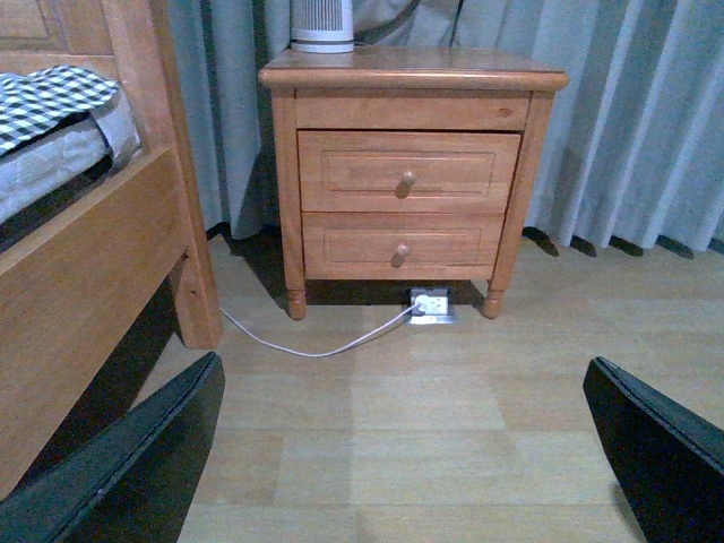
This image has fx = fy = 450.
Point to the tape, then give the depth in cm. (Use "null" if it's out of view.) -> null
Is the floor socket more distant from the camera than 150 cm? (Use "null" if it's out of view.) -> No
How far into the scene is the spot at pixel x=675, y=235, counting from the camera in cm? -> From the viewpoint of this photo, the spot at pixel x=675, y=235 is 123.4 cm away.
